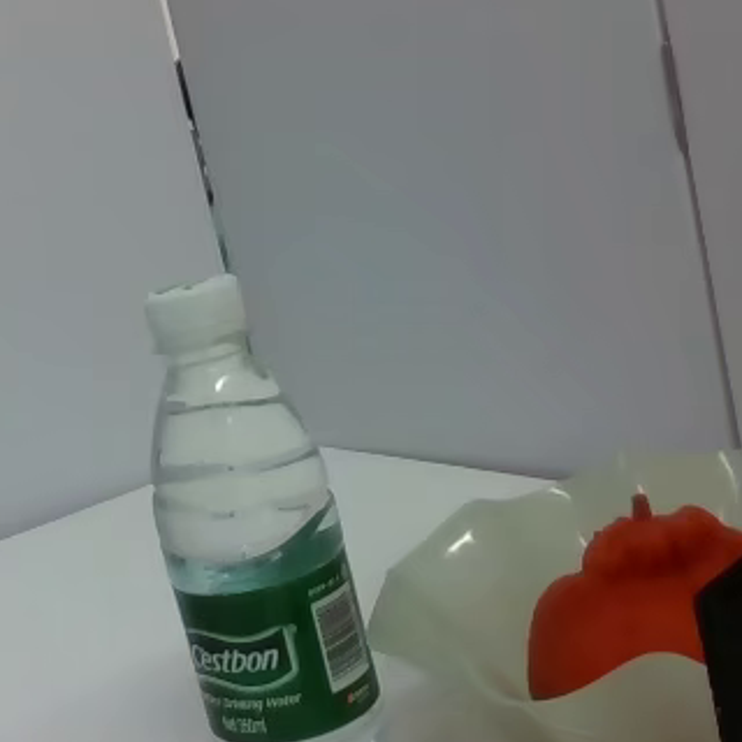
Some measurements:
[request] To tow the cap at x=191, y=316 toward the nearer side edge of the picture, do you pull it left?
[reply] yes
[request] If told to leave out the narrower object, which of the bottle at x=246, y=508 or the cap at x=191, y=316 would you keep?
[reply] the bottle
